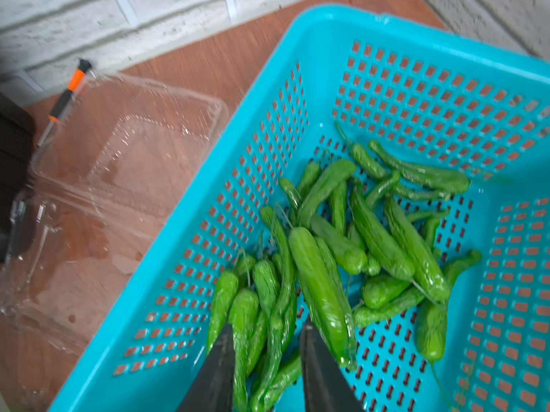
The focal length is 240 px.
Prompt: Is the teal basket at column 423, row 43 or the empty container at column 122, row 155 the nearer one?
Response: the teal basket

Prompt: Tell me the distance from the viewpoint to the surface at column 467, row 346.
Response: 198 millimeters

Prompt: How far off is the empty container at column 122, row 155 from the teal basket at column 423, row 43?
Response: 321 millimeters

Prompt: Looking at this photo, what's the depth of the surface at column 312, row 225?
Response: 222 millimeters

Prompt: Estimate how far the surface at column 109, row 272 lies from the surface at column 186, row 315 in the physical scene.
Response: 119 millimeters

